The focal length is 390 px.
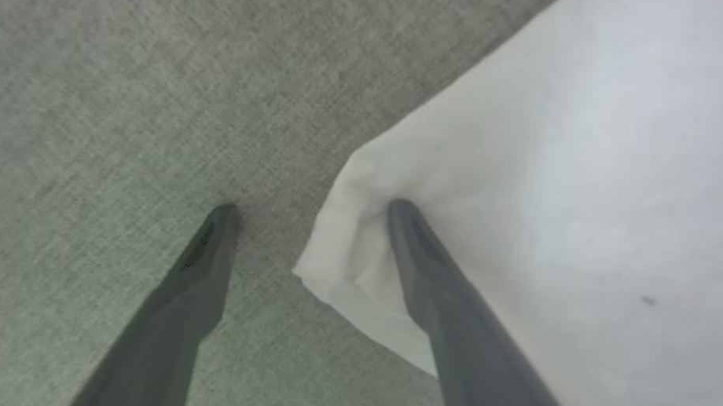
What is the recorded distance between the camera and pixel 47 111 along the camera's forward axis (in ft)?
0.269

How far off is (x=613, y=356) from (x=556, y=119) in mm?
68

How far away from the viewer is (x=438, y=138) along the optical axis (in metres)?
0.085

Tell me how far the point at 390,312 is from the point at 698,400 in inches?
3.63

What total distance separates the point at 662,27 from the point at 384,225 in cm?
7.1

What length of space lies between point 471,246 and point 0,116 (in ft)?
0.394

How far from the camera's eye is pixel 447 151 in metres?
0.087

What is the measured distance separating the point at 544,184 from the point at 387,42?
0.157ft

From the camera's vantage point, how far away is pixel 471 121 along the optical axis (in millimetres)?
83

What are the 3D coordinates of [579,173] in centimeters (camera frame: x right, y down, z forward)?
(4.8, -0.7, 8.8)

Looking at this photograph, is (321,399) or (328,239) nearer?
(328,239)

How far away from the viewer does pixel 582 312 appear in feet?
0.334

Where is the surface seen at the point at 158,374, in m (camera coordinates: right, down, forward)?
(-0.034, 0.029, 0.063)

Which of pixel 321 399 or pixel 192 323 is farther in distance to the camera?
pixel 321 399

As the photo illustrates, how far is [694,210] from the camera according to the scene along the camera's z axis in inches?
3.53

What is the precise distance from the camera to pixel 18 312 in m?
0.102

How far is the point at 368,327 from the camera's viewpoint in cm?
10.3

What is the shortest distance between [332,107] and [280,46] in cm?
1.7

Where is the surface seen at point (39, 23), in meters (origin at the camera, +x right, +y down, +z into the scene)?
(-0.071, -0.039, 0.075)

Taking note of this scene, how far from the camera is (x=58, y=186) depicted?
0.088 metres

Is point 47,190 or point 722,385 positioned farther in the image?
point 722,385
